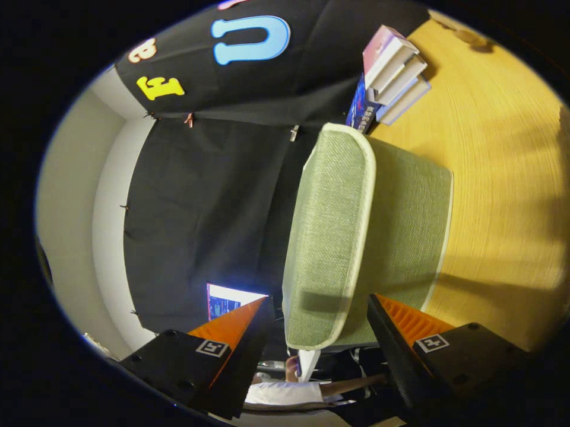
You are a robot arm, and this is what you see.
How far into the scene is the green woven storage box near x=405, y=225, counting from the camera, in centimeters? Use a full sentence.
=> Measured from the camera, the green woven storage box near x=405, y=225 is 16.8 centimeters away.
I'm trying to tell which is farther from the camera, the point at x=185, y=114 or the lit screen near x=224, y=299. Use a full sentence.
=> As for the point at x=185, y=114 and the lit screen near x=224, y=299, the farther away is the point at x=185, y=114.
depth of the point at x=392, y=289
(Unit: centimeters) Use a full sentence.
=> Relative to the camera, the point at x=392, y=289 sits at a depth of 16.9 centimeters.
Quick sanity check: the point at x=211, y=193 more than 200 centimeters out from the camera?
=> no
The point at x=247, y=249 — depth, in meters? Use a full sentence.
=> The distance from the camera to the point at x=247, y=249 is 0.991 meters.
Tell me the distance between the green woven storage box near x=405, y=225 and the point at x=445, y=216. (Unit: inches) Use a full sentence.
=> The real-world distance between the green woven storage box near x=405, y=225 and the point at x=445, y=216 is approximately 2.6 inches.
